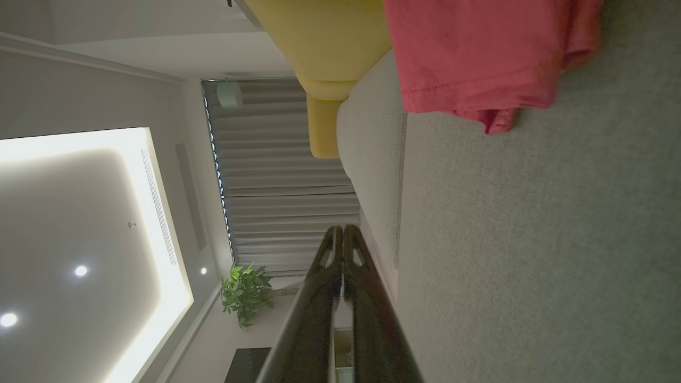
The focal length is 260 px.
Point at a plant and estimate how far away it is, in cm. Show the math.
Location: (247, 288)
Edges: (221, 299), (269, 292)
Apparent size = sqrt((269 - 221)^2 + (299 - 292)^2) = 49 px
Physical size ≈ 60.2 cm
Distance from the camera = focal length * physical size / apparent size = 260 * 60.2 / 49 = 319.4 cm
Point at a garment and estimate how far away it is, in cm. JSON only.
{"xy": [486, 51], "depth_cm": 13.3}
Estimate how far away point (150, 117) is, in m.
2.71
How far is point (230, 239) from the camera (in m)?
4.04
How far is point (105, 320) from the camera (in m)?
2.19
